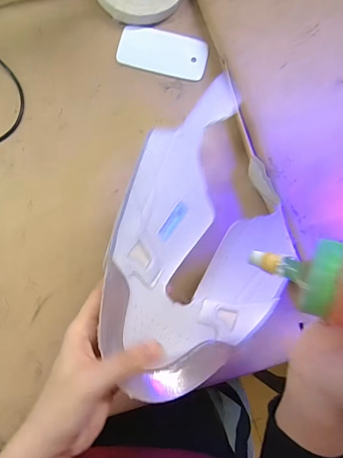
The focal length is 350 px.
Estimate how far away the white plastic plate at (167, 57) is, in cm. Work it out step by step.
Edges: (118, 42), (206, 64)
Actual size ≈ 10.9 cm
Size in pixels = √((206 − 118)² + (64 − 42)²) = 91 px
Distance from the camera = focal length × actual size / size in pixels = 350 × 10.9 / 91 = 41.9 cm
